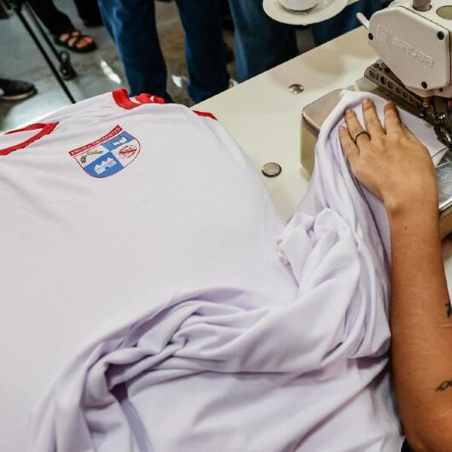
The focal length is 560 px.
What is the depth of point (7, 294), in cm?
70.6
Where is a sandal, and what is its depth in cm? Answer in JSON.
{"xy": [75, 41], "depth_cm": 235.0}
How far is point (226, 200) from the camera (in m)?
0.79
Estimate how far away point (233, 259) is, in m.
0.74
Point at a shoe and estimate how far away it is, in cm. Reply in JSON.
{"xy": [0, 90], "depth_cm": 211.8}
